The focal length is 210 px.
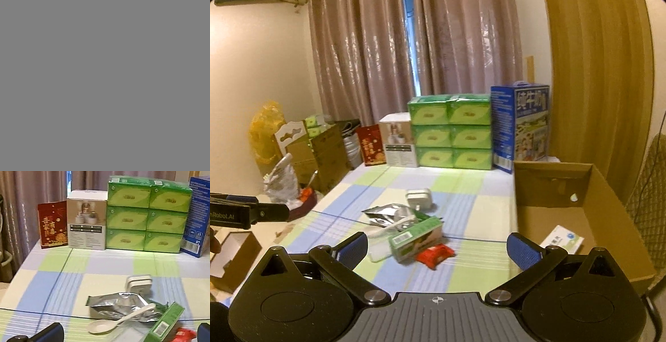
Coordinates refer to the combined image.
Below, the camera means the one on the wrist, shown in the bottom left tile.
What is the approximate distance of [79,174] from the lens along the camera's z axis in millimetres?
1434

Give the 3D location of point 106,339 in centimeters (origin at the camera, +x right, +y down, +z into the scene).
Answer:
(0.1, 17.0, 40.8)

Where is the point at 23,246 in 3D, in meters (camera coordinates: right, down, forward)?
(-0.715, -0.097, 1.727)

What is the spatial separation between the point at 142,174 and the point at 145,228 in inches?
36.82

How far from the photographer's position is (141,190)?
60.8cm

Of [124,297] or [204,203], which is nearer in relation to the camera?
[124,297]

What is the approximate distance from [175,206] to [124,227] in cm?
18.0

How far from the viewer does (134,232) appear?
0.688 meters

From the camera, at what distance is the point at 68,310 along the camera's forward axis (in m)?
0.480

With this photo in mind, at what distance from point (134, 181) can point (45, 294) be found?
1.367 feet

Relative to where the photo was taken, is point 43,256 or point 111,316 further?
point 43,256

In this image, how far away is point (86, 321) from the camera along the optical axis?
45.3cm

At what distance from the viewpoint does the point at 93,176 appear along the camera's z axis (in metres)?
1.489

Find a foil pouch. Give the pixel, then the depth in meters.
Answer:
(118, 305), 0.446 meters

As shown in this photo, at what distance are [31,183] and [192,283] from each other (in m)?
1.411

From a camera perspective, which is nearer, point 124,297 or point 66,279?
point 124,297

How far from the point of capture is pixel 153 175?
1461 millimetres

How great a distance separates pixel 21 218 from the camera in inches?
62.96
